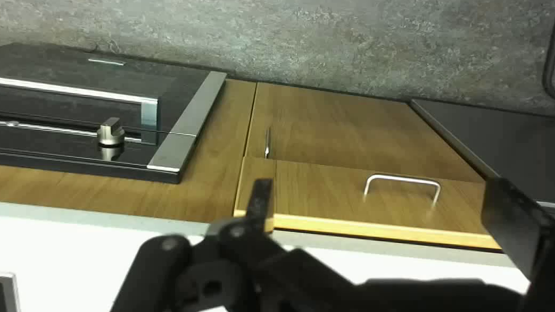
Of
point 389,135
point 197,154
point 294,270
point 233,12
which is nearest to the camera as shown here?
point 294,270

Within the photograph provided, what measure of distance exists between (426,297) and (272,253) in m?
0.04

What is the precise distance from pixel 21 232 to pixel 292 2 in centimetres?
96.0

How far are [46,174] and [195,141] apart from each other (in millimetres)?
223

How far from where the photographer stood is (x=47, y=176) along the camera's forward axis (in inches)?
21.22

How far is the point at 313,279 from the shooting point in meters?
0.09

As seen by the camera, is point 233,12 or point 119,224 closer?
point 119,224

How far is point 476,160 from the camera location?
78.6cm

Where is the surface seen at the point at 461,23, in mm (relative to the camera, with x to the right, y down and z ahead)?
(582, -422, 1194)

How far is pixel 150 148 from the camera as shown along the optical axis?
62.1 cm

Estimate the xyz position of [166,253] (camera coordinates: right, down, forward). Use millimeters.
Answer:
(-29, 26, 106)

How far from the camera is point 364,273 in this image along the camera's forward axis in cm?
46.4

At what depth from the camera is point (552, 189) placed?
2.220ft

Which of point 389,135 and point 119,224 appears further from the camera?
point 389,135

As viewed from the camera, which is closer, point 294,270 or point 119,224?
point 294,270

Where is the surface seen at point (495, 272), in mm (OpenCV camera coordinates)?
(259, 139, 455)

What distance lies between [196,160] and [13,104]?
32.5 centimetres

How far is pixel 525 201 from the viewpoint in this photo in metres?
0.13

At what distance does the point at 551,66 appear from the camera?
1212 mm

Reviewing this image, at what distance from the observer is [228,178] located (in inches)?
23.83

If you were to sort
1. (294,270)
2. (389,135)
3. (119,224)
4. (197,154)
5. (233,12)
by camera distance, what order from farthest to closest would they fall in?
(233,12)
(389,135)
(197,154)
(119,224)
(294,270)

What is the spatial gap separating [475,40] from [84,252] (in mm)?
1237

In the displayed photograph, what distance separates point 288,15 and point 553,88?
0.91m
